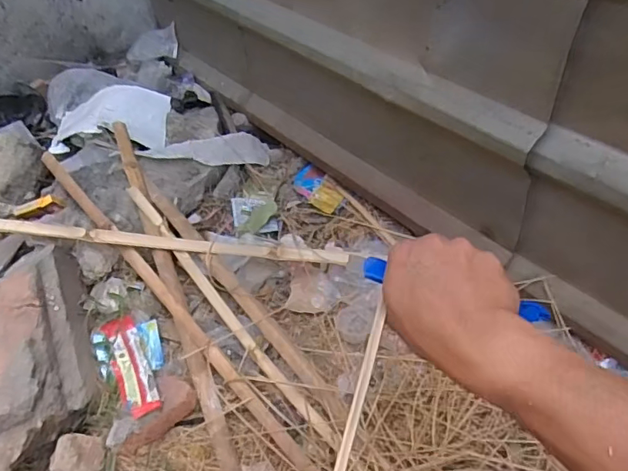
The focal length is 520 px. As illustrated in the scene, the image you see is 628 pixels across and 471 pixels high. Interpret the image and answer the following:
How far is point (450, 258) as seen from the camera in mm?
381

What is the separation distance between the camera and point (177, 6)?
4.397 ft

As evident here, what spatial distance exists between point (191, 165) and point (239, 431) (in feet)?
1.928

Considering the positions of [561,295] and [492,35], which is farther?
[561,295]

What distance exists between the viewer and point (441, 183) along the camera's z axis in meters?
0.888

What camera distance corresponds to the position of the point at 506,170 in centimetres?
75.8

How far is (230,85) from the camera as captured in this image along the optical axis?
1.295m

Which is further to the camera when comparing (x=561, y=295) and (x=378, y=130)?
(x=378, y=130)

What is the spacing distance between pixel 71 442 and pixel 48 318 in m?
0.193

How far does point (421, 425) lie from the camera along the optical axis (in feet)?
2.540

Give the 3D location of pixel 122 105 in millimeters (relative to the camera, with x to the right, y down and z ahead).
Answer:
(-452, -307, 1231)

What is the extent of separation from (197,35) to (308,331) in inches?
33.50

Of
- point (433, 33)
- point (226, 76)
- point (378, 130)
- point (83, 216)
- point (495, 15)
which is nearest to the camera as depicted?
point (495, 15)

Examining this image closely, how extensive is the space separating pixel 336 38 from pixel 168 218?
46.1 centimetres

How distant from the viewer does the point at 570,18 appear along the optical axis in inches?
22.73

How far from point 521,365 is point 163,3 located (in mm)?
1384

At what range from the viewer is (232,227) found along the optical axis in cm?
108.1

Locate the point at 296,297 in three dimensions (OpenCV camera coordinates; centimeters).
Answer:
(-3.1, 11.2, 94.5)

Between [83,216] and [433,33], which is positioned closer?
[433,33]

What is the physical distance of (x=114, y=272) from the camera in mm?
980

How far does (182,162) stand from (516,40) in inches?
29.04

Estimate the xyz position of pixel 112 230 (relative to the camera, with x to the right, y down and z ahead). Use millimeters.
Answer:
(-378, -9, 977)

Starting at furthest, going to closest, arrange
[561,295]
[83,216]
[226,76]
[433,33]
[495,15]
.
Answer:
[226,76] → [83,216] → [561,295] → [433,33] → [495,15]
